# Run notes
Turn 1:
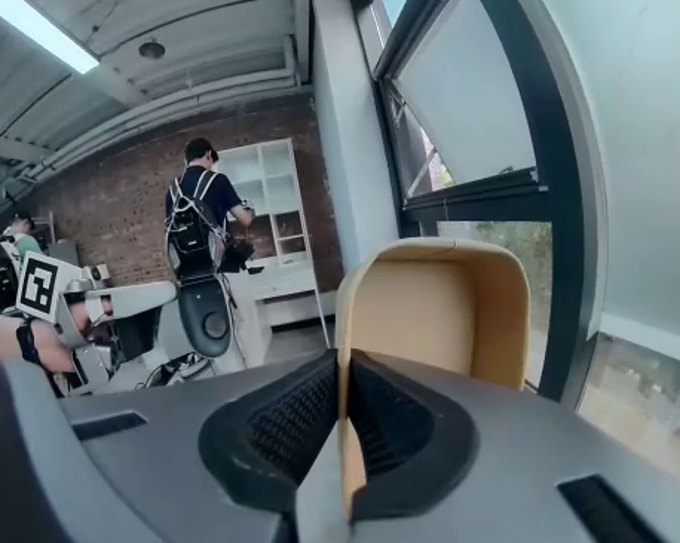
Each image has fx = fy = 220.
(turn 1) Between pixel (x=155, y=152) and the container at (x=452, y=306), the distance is 3.06 m.
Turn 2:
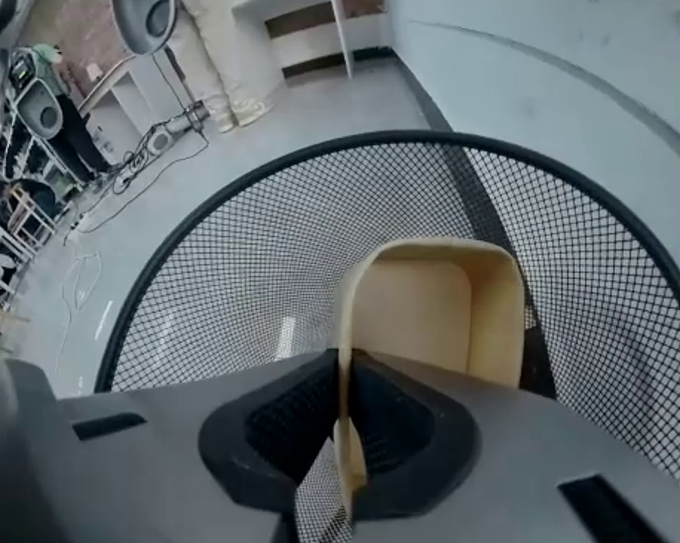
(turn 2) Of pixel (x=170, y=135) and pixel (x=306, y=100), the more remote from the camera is pixel (x=170, y=135).
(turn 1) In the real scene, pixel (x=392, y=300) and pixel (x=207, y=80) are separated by 2.95 m, point to point.
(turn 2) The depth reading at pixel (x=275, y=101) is 1.07 m.
